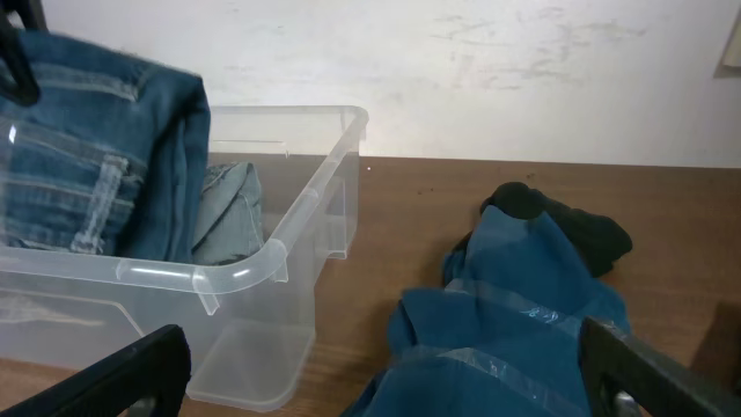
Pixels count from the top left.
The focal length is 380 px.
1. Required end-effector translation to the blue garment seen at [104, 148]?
left 18.1 cm, up 0.1 cm, forward 17.6 cm
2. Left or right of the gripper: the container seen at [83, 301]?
left
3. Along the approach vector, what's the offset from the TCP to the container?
10.1 cm
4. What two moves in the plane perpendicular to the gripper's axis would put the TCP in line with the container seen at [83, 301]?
left 16.5 cm, down 6.9 cm
